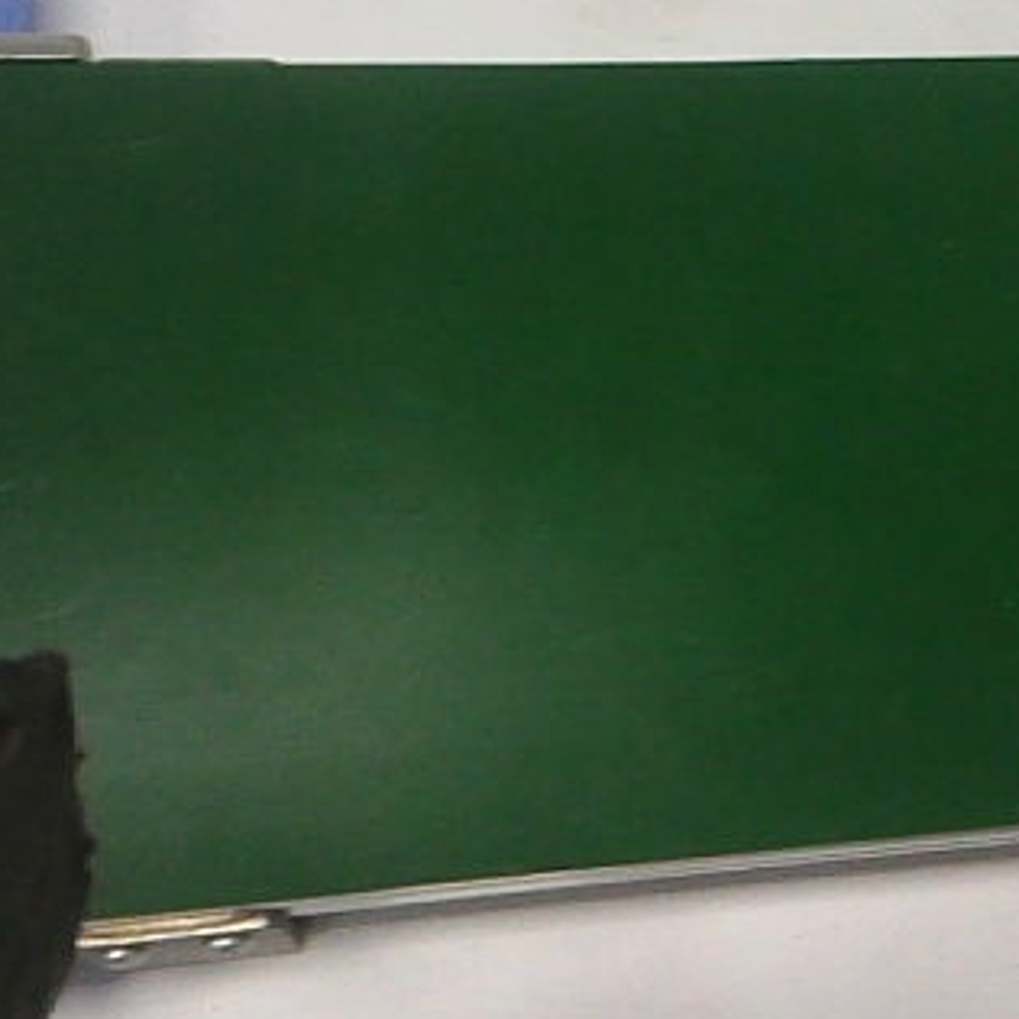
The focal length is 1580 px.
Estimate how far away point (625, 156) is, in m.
0.298
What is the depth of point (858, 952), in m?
0.317
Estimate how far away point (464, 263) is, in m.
0.285
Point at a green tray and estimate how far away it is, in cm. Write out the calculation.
Location: (548, 467)
Endpoints: (651, 70), (655, 859)
Span in the image = sqrt((655 - 651)^2 + (859 - 70)^2) = 789 px
True span: about 14.6 cm
Distance = focal length * true span / span in the image = 1580 * 14.6 / 789 = 29.2 cm
